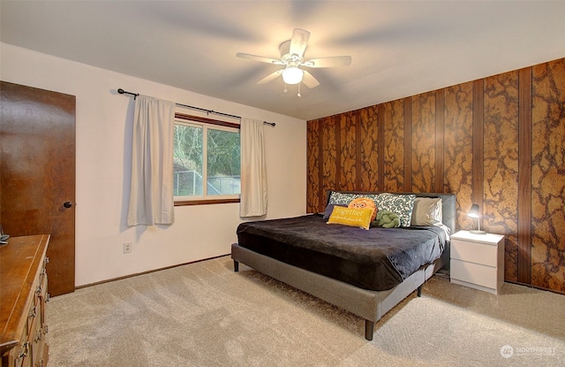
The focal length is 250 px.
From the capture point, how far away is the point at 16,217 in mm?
2330

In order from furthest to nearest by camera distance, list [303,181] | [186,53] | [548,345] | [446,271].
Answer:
[303,181]
[446,271]
[186,53]
[548,345]

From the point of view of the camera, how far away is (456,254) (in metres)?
2.78

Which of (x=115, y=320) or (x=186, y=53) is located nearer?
(x=115, y=320)

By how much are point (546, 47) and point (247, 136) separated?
3574 mm

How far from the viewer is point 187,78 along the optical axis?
3.09m

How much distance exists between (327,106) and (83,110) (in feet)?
11.0

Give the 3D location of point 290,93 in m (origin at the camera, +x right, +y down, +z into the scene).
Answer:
(0.11, -1.31, 3.59)

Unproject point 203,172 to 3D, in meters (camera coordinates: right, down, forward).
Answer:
(-1.20, -0.17, 3.75)

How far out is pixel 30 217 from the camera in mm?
2400

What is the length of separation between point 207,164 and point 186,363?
2673 millimetres

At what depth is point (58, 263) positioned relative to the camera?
254cm

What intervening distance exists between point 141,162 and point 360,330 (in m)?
2.98

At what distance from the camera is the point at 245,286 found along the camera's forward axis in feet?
9.11

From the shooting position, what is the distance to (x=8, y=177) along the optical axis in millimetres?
2299

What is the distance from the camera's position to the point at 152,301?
243 cm

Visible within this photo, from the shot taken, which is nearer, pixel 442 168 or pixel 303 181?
pixel 442 168

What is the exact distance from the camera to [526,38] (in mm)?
2197

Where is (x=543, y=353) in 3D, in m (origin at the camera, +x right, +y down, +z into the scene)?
(1.79, 1.16, 1.69)

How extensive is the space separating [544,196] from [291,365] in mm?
3148

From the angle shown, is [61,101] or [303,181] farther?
[303,181]

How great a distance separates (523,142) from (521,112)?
0.34 meters

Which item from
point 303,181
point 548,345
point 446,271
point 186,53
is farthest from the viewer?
point 303,181
